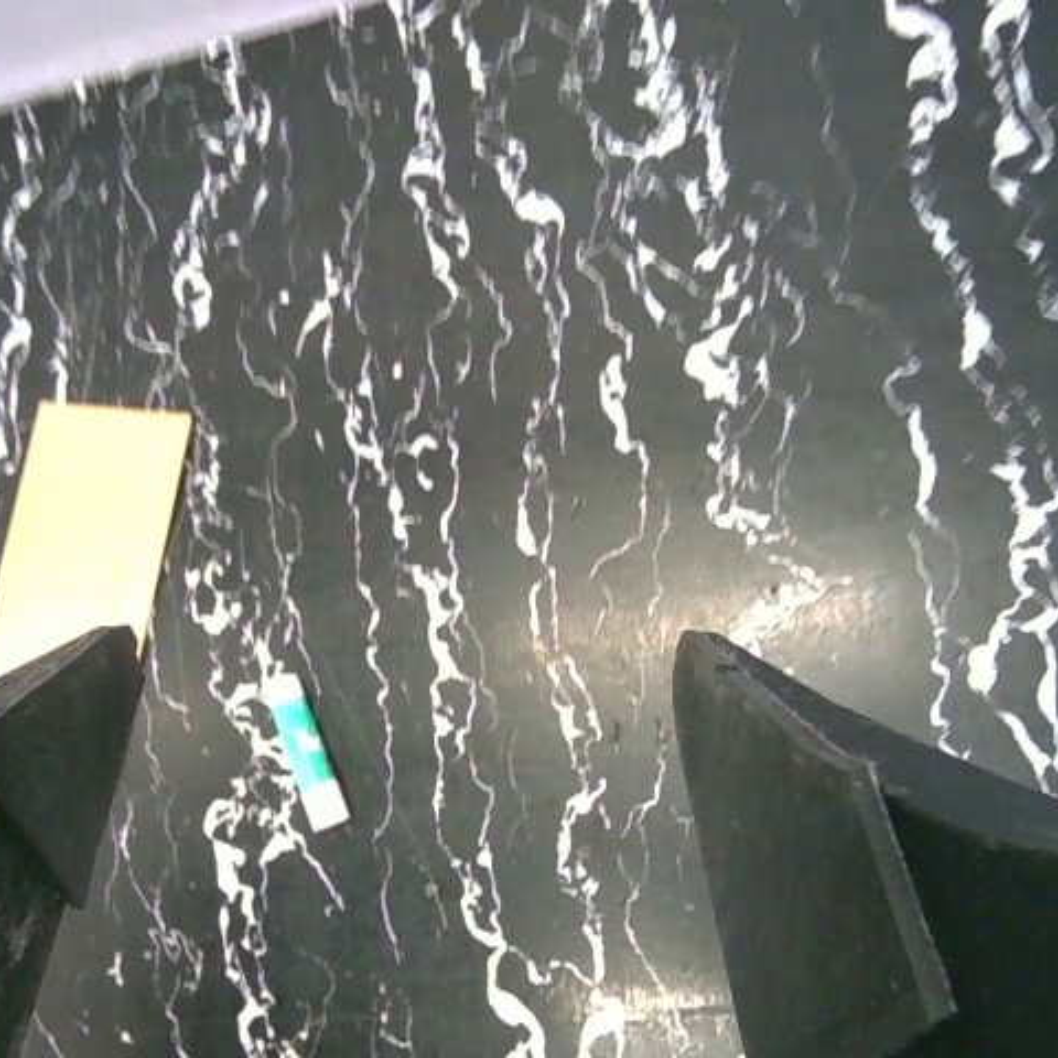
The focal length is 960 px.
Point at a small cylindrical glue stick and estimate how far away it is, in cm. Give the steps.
Pixel: (327, 810)
Edges: (276, 675), (332, 826)
Size in pixels = √((332 - 276)² + (826 - 675)²) = 161 px
Actual size ≈ 8.7 cm
Depth = focal length · actual size / size in pixels = 960 · 8.7 / 161 = 51.9 cm
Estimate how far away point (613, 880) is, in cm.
46.0
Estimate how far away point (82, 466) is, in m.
0.585
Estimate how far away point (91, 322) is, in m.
0.610
